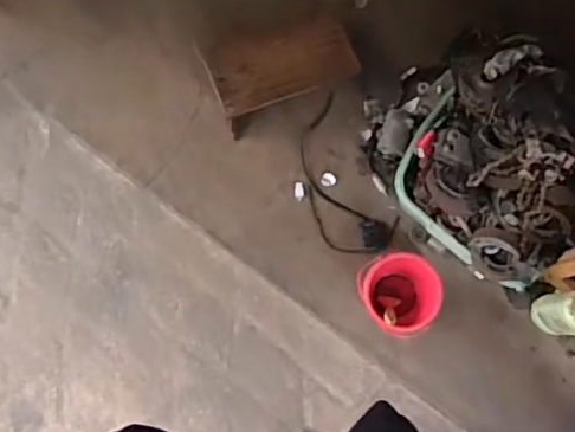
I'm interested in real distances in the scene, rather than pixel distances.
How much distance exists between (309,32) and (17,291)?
0.870 metres

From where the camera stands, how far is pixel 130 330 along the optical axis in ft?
4.933

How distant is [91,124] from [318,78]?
53.5cm

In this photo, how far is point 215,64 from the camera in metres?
1.422

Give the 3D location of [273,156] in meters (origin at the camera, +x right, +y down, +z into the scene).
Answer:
(-0.030, -0.132, 1.491)

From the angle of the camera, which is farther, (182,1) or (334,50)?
(182,1)

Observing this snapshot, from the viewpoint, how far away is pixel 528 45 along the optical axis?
1.277 m

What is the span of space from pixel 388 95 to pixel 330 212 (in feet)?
1.020

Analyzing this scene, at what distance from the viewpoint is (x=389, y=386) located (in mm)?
1417

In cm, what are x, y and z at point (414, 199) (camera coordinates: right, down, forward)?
(25.3, -3.3, 130.8)

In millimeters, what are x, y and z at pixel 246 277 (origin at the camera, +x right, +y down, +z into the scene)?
(-89, 136, 1461)

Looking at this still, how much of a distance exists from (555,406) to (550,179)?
57.1cm

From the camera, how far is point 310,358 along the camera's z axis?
1.438 metres

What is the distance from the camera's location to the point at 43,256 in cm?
153.0

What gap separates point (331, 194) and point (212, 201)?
266mm

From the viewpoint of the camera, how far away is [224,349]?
4.757 ft

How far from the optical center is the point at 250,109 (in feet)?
4.653

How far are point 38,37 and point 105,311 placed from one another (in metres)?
0.656

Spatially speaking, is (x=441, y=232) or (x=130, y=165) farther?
(x=130, y=165)

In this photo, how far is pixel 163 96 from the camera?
1.546 meters
